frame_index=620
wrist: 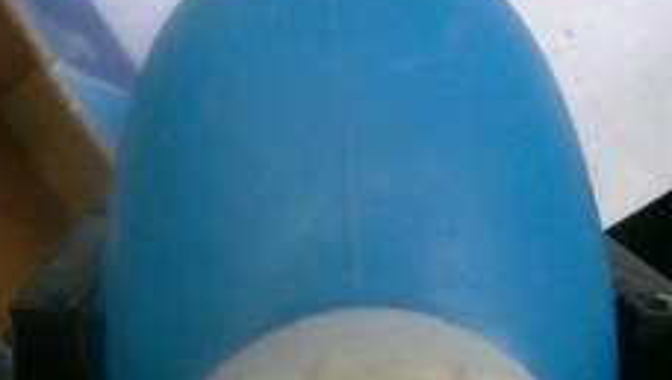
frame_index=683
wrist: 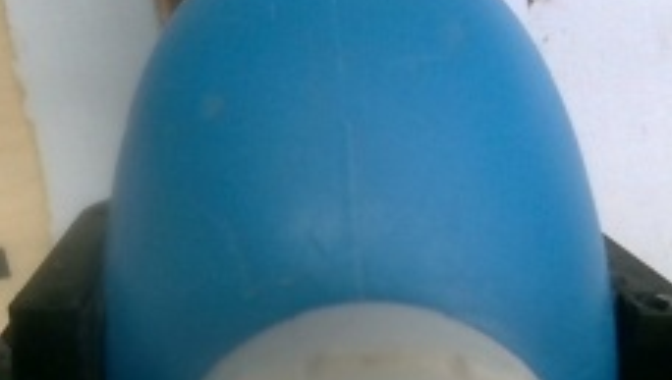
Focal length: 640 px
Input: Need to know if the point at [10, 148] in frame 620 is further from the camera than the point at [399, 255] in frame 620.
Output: yes
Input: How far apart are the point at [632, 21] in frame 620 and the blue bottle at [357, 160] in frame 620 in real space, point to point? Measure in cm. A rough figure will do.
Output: 41 centimetres
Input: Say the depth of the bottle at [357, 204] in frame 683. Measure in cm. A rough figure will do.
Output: 7 centimetres
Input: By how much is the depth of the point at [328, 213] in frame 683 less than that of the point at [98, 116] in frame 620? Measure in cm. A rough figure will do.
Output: 19 centimetres
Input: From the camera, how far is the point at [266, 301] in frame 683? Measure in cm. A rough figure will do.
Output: 7 centimetres
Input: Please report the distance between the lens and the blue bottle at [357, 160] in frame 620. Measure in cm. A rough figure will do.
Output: 7 centimetres
